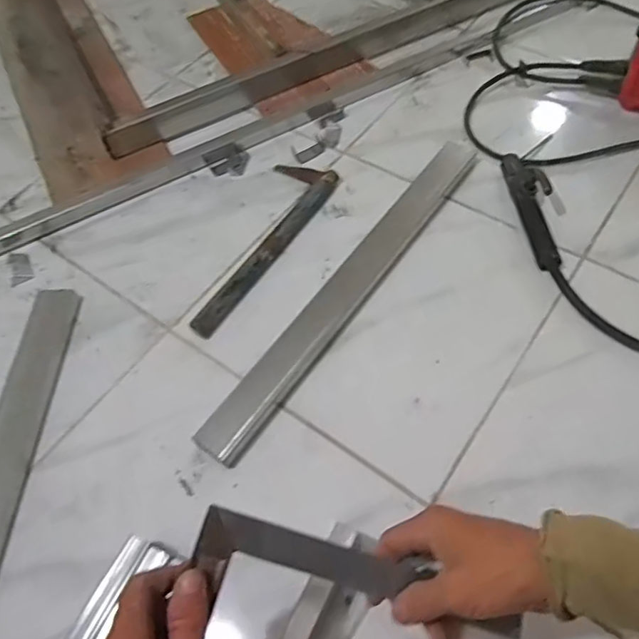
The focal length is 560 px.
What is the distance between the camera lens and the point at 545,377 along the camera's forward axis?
0.660m

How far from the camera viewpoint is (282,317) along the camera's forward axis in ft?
2.475

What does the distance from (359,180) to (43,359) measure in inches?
20.47

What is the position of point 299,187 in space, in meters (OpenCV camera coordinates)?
(-0.031, -0.207, 0.876)

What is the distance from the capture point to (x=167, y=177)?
0.927 m

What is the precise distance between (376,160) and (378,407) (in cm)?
42.7

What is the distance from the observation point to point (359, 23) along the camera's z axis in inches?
44.39

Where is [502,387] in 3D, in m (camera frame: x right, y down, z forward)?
(0.219, 0.081, 0.667)

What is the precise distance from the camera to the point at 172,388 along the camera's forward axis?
2.334 ft

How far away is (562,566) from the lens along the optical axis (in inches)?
13.67

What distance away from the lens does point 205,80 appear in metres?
1.082

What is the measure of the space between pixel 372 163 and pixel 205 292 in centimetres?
34.2

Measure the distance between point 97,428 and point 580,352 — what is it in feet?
1.954

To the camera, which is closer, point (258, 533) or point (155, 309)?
point (258, 533)

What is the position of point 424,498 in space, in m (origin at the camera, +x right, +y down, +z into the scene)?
(0.114, 0.193, 0.608)

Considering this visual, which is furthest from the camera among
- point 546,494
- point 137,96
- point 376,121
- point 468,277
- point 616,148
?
point 137,96

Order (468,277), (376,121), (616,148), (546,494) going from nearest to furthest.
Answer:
(546,494)
(468,277)
(616,148)
(376,121)

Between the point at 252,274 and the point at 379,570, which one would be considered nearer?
the point at 379,570

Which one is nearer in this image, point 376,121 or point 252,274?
point 252,274

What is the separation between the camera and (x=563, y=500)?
59.9 cm

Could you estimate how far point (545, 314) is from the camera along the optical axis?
69.8 cm

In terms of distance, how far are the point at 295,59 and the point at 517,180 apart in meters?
0.474

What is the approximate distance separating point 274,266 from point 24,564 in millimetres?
454
